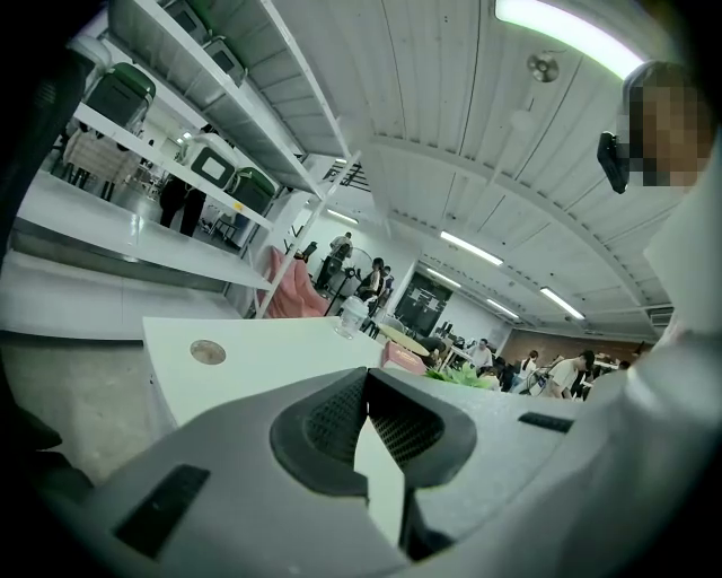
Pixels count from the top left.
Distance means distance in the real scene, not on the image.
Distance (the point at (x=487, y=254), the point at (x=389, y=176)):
2.17 m
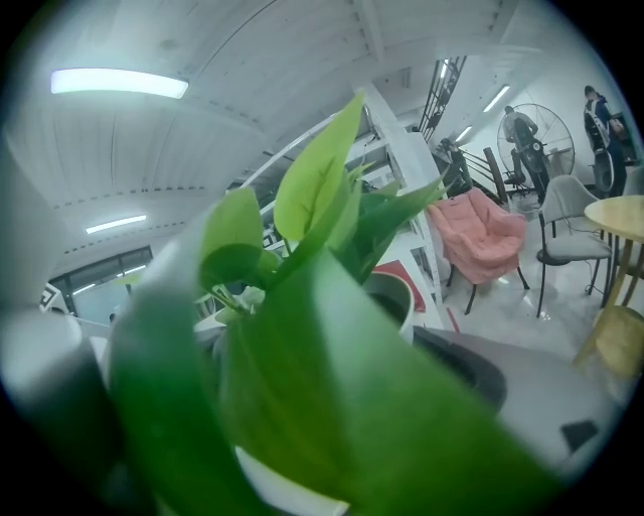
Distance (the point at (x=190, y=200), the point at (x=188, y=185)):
0.43 m
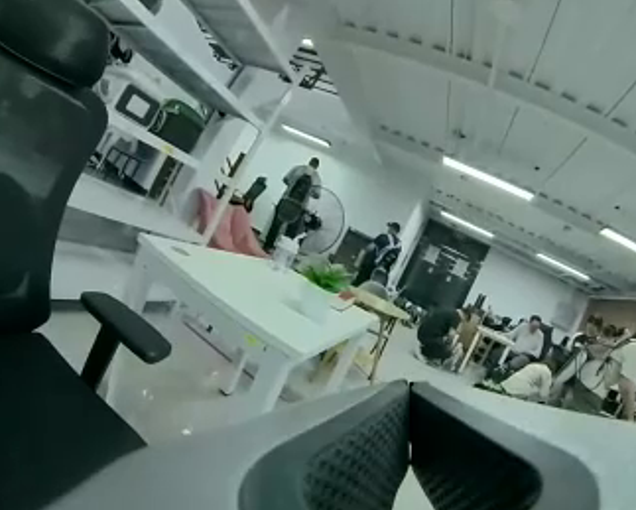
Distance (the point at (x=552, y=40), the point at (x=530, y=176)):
2.23 m
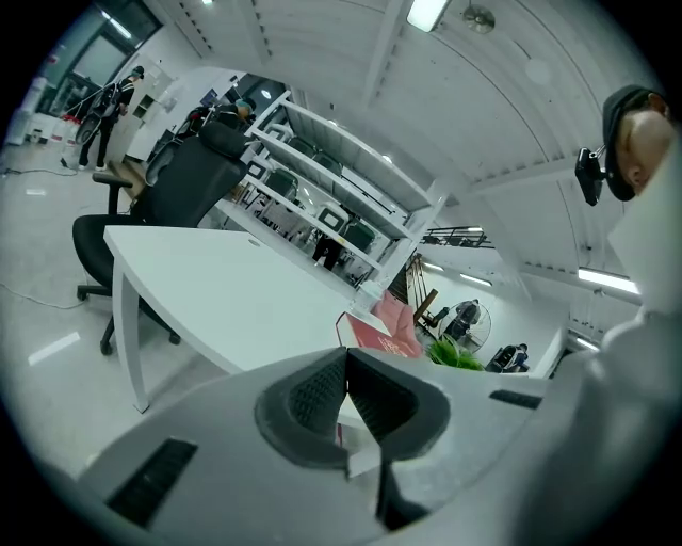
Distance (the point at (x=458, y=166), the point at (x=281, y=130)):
2.32 m
